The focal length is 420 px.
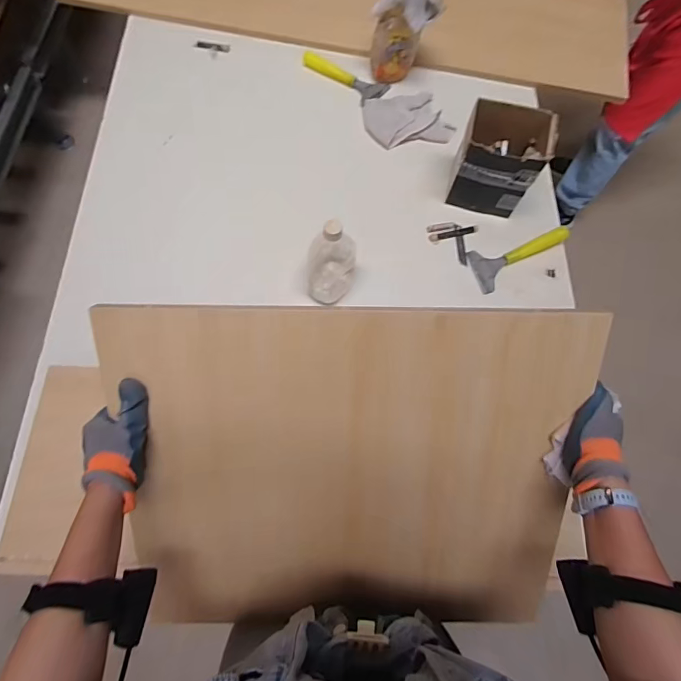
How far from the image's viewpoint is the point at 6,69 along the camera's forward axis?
1.530 metres

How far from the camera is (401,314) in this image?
0.473 meters

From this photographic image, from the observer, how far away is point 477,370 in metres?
0.492

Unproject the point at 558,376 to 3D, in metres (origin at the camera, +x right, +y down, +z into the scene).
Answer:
(0.251, 0.042, 0.486)

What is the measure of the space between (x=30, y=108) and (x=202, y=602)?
6.242 feet

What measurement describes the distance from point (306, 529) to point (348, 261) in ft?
1.520

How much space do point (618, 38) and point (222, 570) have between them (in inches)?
61.38

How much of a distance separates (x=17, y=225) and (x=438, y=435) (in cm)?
183.1

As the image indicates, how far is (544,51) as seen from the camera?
1331 millimetres

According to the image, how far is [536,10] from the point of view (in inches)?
51.02

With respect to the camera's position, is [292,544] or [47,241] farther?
[47,241]

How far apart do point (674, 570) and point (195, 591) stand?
202.1 centimetres

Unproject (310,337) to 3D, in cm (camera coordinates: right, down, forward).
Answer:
(-3.4, -0.4, 47.8)

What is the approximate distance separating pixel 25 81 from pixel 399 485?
2002mm

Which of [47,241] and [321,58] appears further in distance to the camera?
[47,241]

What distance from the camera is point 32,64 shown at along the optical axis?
1637 millimetres

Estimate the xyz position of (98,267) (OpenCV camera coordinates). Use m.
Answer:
(-0.483, -0.147, 0.846)

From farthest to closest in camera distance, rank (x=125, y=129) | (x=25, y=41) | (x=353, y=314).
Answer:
(x=25, y=41) → (x=125, y=129) → (x=353, y=314)

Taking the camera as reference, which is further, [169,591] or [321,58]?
[321,58]

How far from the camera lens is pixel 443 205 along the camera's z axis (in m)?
0.935

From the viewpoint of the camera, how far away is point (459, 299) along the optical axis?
2.773 feet

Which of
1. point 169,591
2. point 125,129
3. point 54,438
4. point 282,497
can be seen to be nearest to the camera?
point 282,497

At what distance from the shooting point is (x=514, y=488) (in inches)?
21.58
